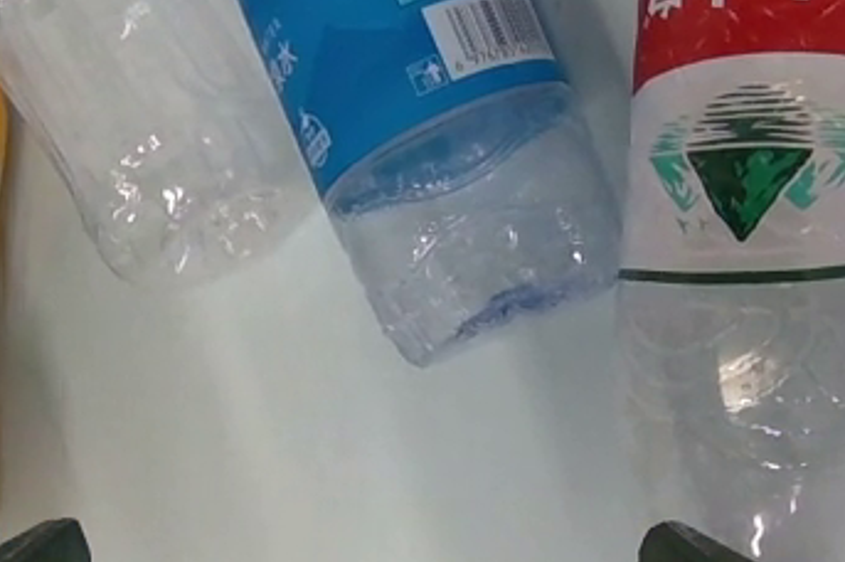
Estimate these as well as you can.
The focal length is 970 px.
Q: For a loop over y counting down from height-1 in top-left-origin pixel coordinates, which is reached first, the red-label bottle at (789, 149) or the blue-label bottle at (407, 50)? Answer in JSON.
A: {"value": "the red-label bottle"}
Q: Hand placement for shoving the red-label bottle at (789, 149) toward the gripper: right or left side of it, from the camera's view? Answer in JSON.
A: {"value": "right"}
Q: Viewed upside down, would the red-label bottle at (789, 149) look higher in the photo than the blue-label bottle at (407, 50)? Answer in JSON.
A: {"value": "yes"}
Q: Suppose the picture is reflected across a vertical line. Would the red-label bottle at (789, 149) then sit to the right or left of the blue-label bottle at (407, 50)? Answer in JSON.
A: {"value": "left"}
